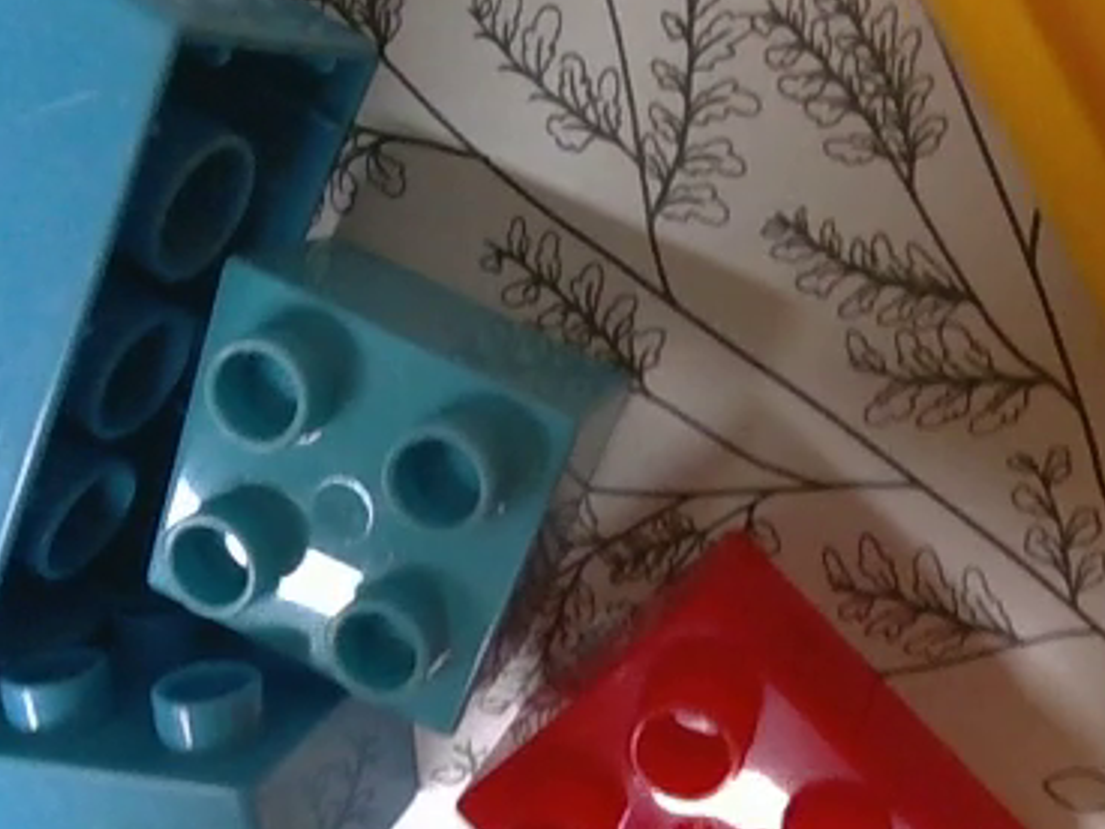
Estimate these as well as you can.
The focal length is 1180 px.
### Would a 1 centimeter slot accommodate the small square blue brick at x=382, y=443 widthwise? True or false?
false

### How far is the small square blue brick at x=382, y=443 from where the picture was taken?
9.3 centimeters

